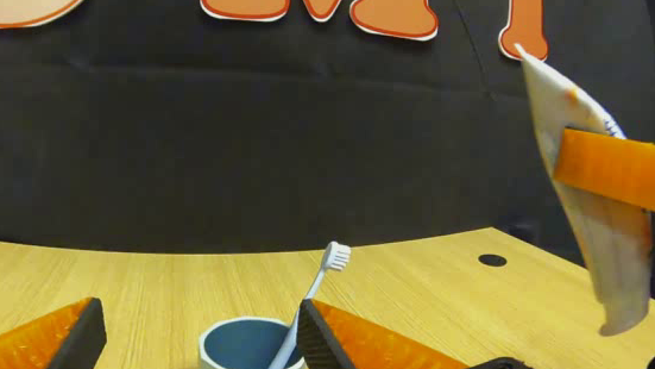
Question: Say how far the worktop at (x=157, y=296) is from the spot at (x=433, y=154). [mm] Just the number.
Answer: 545

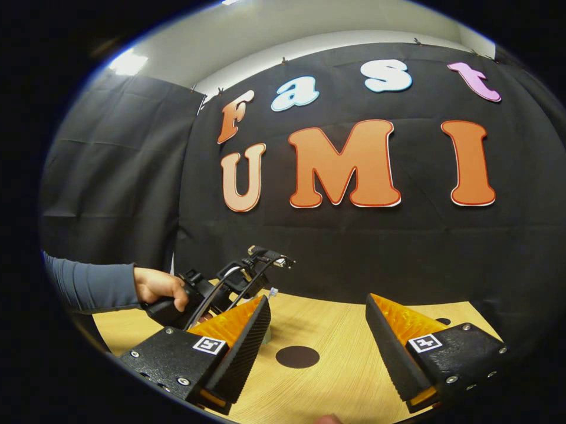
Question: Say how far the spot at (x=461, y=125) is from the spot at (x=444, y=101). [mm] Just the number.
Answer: 118

